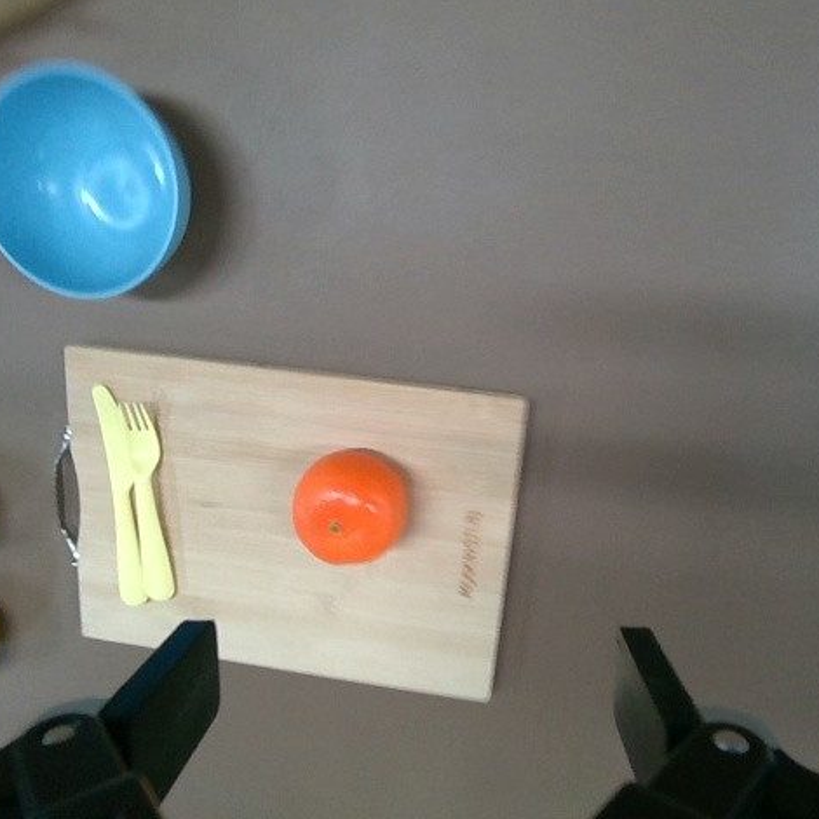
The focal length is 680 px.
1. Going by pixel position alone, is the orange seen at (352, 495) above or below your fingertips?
Above.
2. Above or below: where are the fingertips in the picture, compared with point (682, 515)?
Below.
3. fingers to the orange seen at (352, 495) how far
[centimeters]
Approx. 27.1 centimeters.
